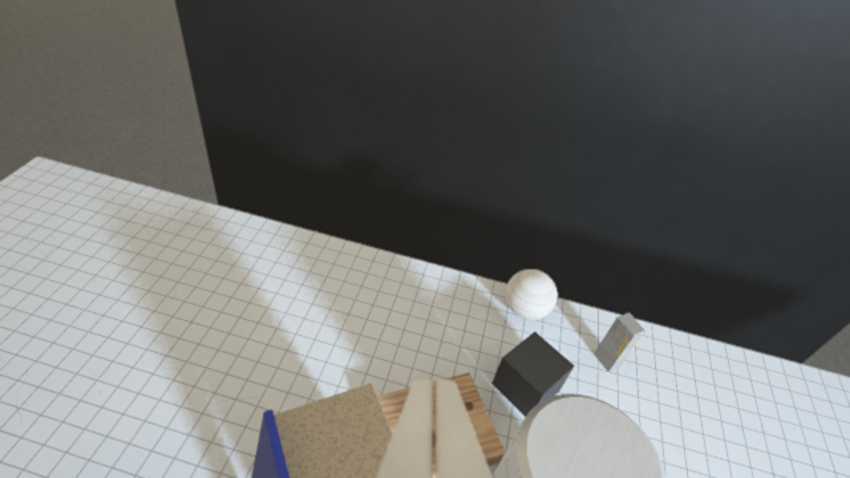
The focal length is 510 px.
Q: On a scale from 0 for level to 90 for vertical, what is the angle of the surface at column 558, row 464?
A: 0°
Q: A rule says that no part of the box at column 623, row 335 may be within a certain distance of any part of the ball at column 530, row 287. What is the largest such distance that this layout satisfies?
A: 46 millimetres
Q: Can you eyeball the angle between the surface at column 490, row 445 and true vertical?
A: 90°
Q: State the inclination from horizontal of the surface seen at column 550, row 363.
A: 0°
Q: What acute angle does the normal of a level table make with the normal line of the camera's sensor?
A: 46°
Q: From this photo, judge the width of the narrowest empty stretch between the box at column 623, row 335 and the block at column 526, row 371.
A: 49 millimetres
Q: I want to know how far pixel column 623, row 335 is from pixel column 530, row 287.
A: 78 millimetres
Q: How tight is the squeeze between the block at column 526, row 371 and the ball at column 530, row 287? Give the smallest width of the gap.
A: 29 millimetres
